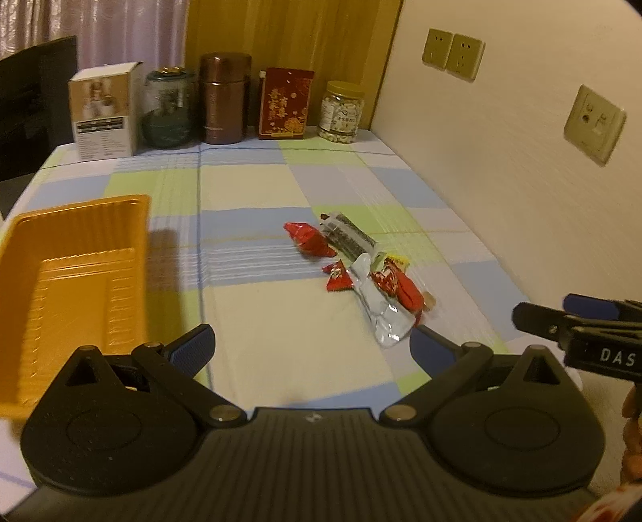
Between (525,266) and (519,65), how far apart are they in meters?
0.339

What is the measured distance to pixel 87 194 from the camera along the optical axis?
403mm

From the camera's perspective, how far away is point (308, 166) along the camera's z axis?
57.0cm

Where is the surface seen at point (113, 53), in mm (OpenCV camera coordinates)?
(-960, -965, 956)

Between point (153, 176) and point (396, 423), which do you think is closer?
point (396, 423)

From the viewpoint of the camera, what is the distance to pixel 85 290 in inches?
10.88

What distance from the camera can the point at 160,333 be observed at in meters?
0.270

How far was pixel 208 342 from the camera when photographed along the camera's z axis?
0.413 ft

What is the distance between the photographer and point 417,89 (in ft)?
1.920

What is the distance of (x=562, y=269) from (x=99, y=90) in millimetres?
839

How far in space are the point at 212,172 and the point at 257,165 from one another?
0.087 metres

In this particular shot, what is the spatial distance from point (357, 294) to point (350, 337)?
2.34 inches

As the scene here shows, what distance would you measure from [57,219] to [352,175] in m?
0.508

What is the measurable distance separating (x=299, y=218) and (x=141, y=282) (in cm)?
25.9

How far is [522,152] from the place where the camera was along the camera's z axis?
0.375 m

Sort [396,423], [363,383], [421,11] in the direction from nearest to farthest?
[396,423] < [363,383] < [421,11]

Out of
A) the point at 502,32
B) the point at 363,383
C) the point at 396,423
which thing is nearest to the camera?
the point at 396,423

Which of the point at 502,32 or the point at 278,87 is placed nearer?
the point at 502,32

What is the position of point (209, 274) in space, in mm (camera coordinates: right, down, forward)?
(-121, 24, 337)

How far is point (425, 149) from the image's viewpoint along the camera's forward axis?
1.983 ft

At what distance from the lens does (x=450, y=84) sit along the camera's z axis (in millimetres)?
490

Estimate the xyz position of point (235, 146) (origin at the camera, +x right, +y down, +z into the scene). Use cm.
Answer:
(-16.3, -22.6, 59.1)
